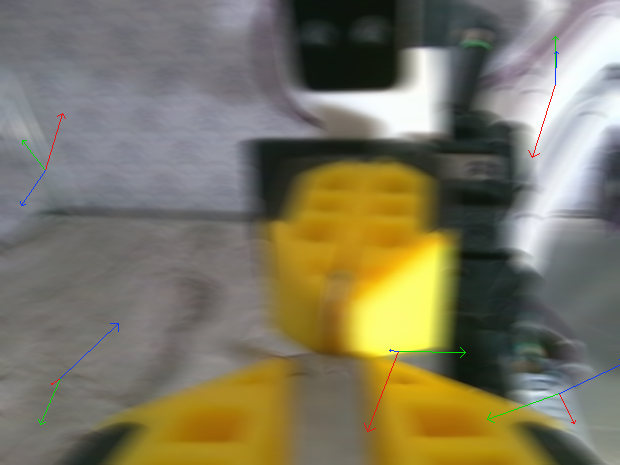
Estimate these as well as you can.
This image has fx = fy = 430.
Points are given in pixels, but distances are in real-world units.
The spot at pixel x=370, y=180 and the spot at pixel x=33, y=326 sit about 60.5 centimeters from each other.
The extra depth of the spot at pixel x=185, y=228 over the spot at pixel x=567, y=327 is 25.0 centimeters.
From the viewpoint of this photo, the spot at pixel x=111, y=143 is 79.5 centimeters away.
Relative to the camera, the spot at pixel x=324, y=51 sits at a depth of 14.1 centimeters.
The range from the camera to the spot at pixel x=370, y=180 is 13.0 centimeters.
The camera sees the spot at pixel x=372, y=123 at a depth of 16.5 centimeters.
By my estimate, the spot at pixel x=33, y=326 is 57.3 centimeters from the camera.
